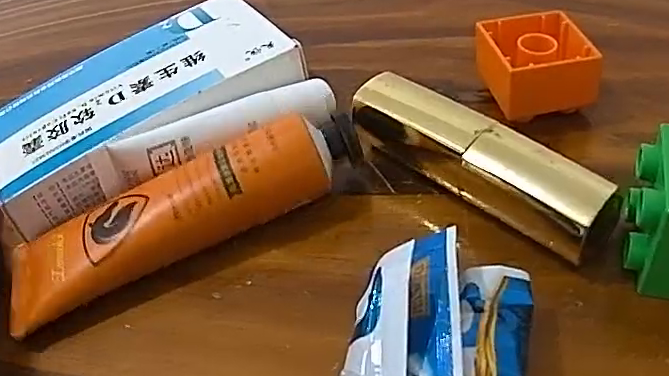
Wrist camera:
If the gold cylinder at column 550, row 198 is the target, which direction of camera turn would worsen the aim, right or left?
left
Sliding the camera sideways to get the gold cylinder at column 550, row 198 out of the shot quickest, which way should it move, right or left?
left
